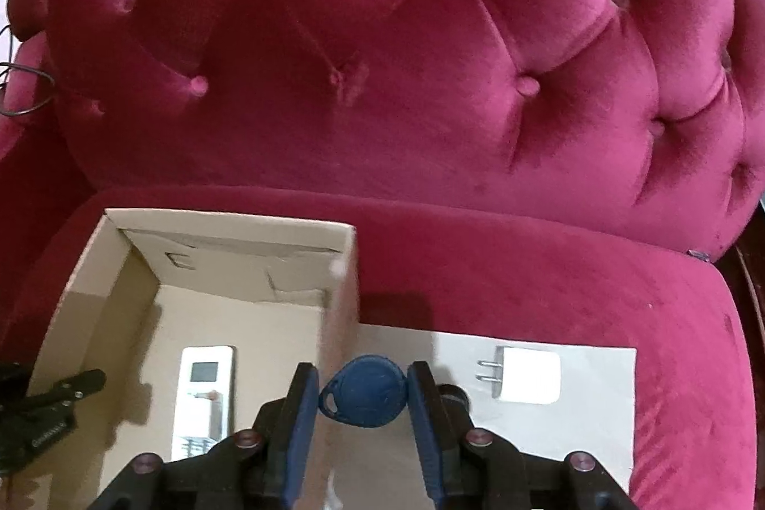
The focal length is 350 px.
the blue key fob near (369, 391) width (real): 3.0 centimetres
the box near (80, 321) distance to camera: 20.5 centimetres
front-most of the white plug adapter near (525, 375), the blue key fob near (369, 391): the blue key fob
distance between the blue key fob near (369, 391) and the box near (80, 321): 23.8 centimetres
